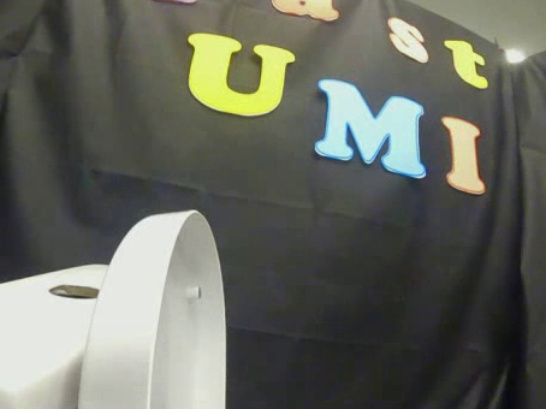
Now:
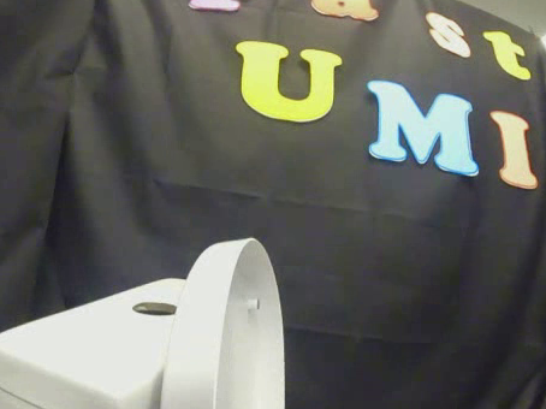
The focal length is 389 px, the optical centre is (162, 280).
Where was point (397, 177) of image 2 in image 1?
[342, 175]
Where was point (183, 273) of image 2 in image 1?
[110, 255]
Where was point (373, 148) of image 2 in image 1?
[319, 146]
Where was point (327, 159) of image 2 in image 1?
[271, 154]
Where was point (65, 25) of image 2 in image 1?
[17, 7]
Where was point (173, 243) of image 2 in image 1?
[107, 233]
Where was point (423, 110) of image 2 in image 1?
[374, 111]
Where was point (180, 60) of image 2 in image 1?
[129, 48]
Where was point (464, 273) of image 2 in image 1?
[409, 274]
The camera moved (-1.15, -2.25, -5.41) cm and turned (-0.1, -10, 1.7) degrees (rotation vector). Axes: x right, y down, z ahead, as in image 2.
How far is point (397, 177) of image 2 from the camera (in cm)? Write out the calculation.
In image 1: (342, 175)
Lens distortion: too large to triangulate
Depth: about 96.8 cm
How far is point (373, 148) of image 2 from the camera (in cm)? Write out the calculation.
In image 1: (319, 146)
Lens distortion: too large to triangulate
Depth: about 97.9 cm
